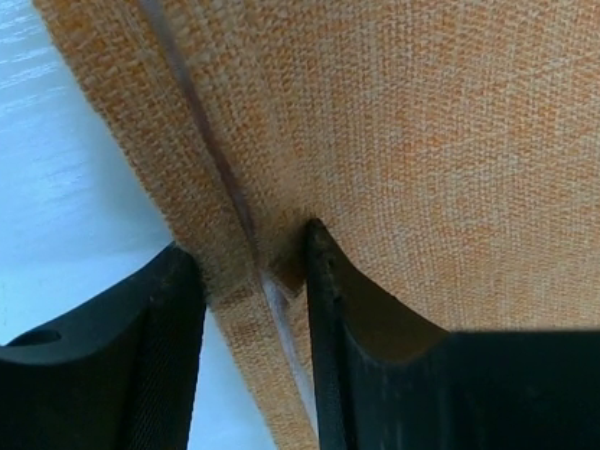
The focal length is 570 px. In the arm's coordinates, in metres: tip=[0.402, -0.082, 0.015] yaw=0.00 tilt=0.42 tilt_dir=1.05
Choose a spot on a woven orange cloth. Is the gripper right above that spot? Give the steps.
Woven orange cloth: pixel (456, 28)
Where the gripper would land: (255, 227)
Offset right in the picture ≈ 0.043 m
Offset up in the picture ≈ 0.053 m
Picture right, in the arm's axes = (cos(yaw), sin(yaw)) = (cos(0.00), sin(0.00)) = (1.000, 0.000)
Picture up, in the arm's axes = (-sin(yaw), cos(yaw)) = (0.000, 1.000)
Move = offset right × picture right + offset up × picture up = 0.043 × (1.000, 0.000) + 0.053 × (0.000, 1.000) = (0.043, 0.053) m
New position = tip + move = (0.402, -0.082) + (0.043, 0.053) = (0.445, -0.029) m
Distance to move = √(0.043² + 0.053²) = 0.068 m
Lined up (within 0.02 m)? 0.068 ≥ 0.02, so no
